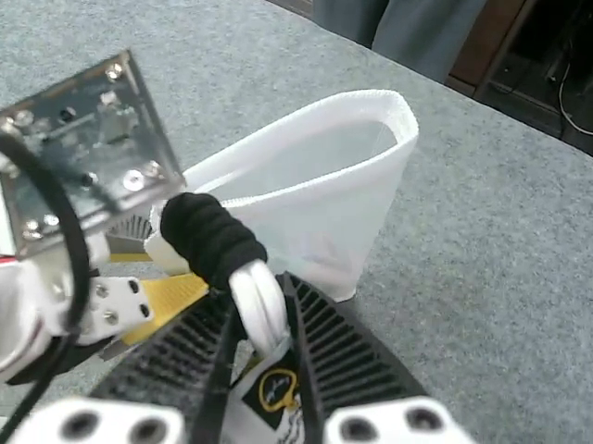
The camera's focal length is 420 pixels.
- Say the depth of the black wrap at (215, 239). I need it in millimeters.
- 122 mm
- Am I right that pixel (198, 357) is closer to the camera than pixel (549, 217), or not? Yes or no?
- Yes
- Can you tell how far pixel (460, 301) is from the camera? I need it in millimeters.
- 353 mm
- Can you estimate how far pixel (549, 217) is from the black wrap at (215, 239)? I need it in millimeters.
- 378 mm
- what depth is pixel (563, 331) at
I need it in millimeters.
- 343 mm
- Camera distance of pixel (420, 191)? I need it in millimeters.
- 404 mm
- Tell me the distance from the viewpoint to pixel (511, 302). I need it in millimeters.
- 354 mm
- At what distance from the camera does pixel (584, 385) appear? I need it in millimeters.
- 324 mm
